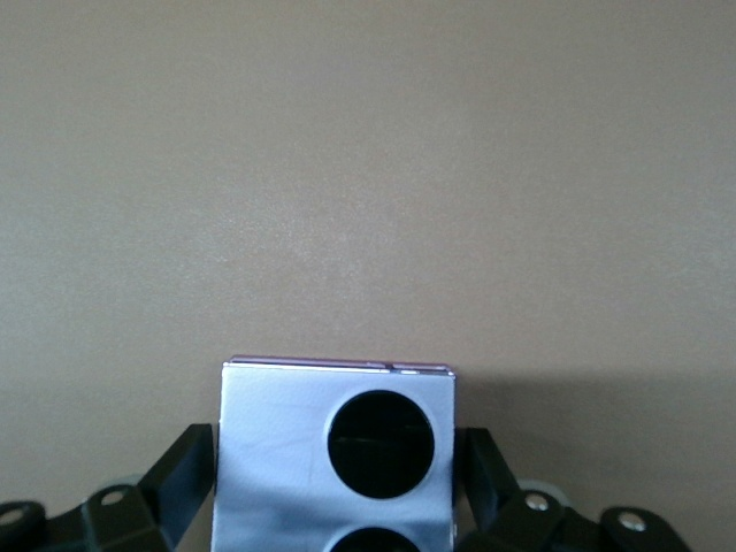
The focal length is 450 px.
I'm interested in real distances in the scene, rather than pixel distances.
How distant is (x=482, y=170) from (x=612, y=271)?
0.187ft

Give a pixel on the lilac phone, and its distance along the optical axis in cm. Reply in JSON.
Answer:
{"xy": [336, 454], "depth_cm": 13.0}

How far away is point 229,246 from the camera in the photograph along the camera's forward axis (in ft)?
0.539

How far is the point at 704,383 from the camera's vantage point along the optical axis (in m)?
0.145

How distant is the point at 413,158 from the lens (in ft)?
0.534

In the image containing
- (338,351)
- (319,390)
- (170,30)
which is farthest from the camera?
(170,30)

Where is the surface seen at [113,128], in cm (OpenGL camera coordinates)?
(-10.2, 5.9, -17.4)

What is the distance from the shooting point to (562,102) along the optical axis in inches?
6.34

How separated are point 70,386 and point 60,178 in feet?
0.265

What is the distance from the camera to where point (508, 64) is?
0.164m

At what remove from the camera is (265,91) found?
6.72 inches

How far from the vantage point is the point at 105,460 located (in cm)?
15.8

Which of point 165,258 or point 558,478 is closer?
point 558,478

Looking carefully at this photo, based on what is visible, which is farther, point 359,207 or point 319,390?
point 359,207

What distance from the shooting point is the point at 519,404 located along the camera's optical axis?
0.490 feet

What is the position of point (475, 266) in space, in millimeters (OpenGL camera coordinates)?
(37, 4, -156)

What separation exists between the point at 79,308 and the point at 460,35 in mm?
177

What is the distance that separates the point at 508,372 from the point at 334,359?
60 millimetres
